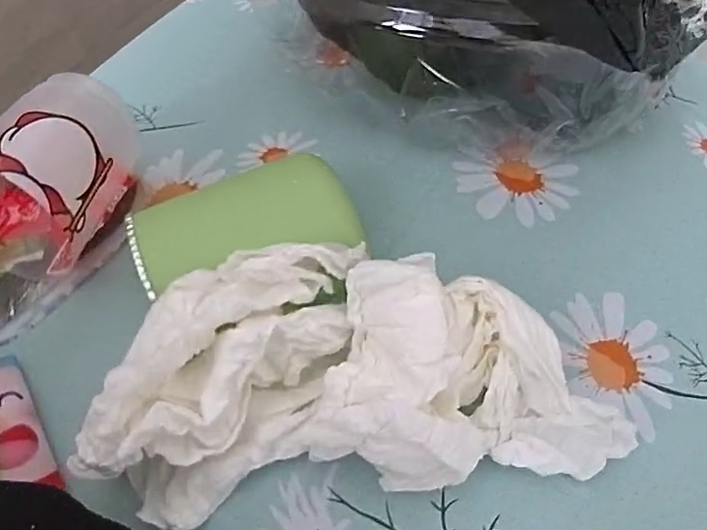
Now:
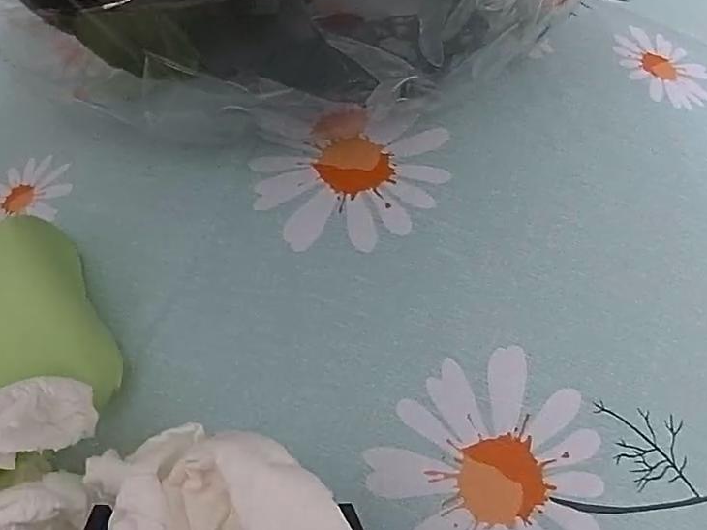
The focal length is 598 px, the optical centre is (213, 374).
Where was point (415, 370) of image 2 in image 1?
[559, 296]
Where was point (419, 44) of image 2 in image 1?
[580, 101]
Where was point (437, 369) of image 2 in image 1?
[572, 297]
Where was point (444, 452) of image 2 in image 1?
[578, 344]
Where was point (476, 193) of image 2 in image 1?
[593, 204]
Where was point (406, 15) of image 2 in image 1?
[577, 83]
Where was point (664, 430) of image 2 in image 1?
out of view
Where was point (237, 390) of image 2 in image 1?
hidden
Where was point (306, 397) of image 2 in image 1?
hidden
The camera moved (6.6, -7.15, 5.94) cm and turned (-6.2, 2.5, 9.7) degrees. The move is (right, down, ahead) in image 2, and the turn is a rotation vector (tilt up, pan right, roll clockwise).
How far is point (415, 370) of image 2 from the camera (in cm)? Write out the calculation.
Match in image 1: (559, 296)
Lens distortion: too large to triangulate
Depth by eye ≈ 14.0 cm
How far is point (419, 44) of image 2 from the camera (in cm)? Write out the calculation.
Match in image 1: (580, 101)
Lens distortion: too large to triangulate
Depth by eye ≈ 11.3 cm
